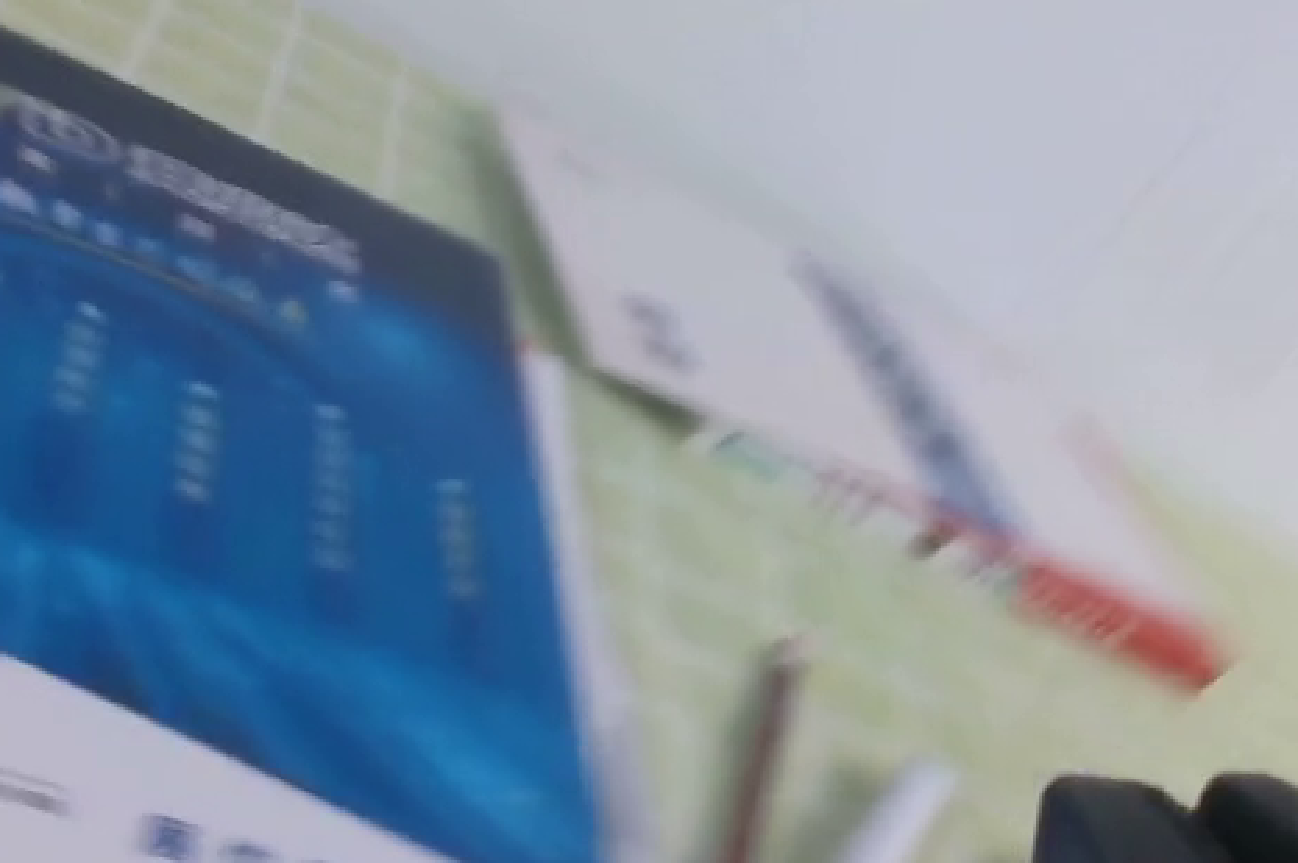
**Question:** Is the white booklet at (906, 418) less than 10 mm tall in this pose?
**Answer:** Nope

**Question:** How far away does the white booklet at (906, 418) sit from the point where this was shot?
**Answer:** 649 mm

